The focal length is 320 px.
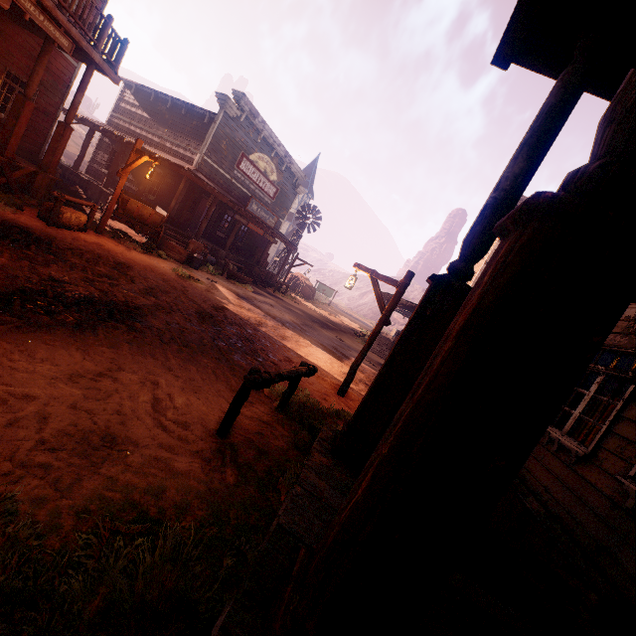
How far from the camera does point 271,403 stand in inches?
209

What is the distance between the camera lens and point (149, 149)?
14969mm

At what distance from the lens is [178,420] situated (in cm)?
361

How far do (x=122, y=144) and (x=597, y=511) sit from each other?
21333 mm

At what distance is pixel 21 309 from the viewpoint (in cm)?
409

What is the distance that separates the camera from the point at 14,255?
217 inches

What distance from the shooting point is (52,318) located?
4289 millimetres

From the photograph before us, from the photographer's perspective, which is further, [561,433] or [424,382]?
[561,433]

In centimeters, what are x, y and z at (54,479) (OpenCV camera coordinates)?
(-189, 116, 228)

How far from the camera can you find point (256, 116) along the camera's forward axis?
18281 millimetres

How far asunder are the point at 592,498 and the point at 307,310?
19.5 m

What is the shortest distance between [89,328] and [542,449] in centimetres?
681

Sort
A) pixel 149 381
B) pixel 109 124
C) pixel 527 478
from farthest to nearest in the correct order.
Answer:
pixel 109 124, pixel 527 478, pixel 149 381

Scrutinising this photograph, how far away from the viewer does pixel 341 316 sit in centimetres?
3566

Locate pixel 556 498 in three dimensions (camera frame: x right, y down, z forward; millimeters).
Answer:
(2977, 2247, 3961)

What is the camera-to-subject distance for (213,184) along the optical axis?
16719mm

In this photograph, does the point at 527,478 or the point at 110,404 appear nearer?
the point at 110,404

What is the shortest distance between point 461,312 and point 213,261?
17126mm

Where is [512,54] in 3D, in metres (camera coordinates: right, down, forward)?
(1.64, -2.23, 2.69)

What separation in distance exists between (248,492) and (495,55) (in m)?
4.62

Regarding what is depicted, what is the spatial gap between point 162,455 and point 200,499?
58 cm

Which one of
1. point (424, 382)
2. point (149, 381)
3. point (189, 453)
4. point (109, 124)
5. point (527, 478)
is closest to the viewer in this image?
point (424, 382)

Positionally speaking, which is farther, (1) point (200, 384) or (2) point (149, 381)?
(1) point (200, 384)
